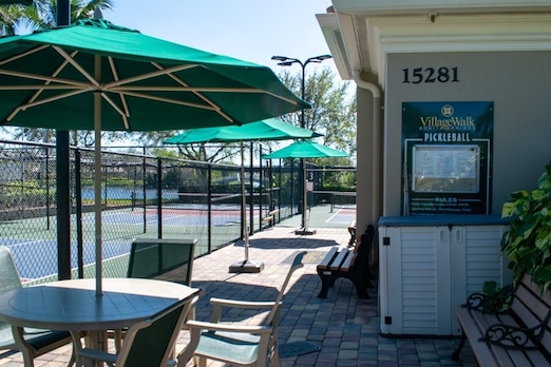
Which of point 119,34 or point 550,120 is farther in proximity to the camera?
point 550,120

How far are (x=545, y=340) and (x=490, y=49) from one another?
3159mm

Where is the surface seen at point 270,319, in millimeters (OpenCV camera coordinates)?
(-33, 947, 3582)

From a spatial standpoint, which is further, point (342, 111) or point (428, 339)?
point (342, 111)

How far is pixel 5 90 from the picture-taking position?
382cm

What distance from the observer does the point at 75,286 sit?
3763 mm

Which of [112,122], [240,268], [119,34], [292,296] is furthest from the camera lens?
[240,268]

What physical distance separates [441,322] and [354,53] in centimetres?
361

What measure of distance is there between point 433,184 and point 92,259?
7555 millimetres

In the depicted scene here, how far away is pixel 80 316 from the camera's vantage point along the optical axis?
2948 millimetres

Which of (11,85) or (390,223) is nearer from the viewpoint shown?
(11,85)

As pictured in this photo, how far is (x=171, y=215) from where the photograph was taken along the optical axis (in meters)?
14.7

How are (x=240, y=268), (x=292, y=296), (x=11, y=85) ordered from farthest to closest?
(x=240, y=268)
(x=292, y=296)
(x=11, y=85)

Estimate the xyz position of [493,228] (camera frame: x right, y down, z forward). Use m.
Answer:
(2.05, 0.42, 4.85)

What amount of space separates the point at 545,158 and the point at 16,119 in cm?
512

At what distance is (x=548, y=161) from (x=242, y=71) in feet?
13.2

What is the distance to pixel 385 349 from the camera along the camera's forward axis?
4.67 meters

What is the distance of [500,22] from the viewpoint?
5.18 metres

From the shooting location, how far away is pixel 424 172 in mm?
5494

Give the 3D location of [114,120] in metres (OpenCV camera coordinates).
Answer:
(-1.50, -0.59, 4.84)

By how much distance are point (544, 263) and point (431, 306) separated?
1459 mm

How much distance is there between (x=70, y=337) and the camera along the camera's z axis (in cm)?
365

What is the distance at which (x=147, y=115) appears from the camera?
466cm
